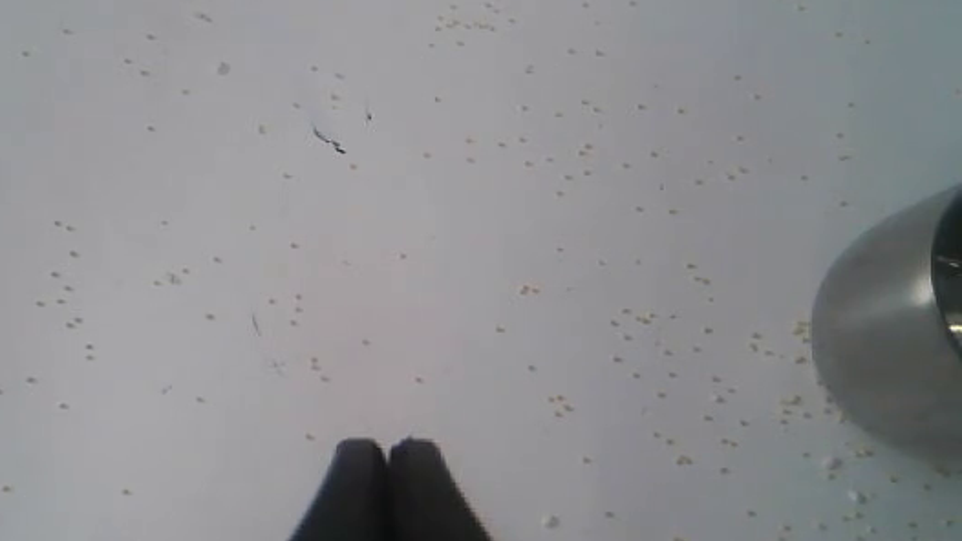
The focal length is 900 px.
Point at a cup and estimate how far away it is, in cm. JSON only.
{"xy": [889, 328], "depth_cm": 23.4}
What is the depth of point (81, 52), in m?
0.330
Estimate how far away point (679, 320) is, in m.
0.297
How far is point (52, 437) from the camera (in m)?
0.293
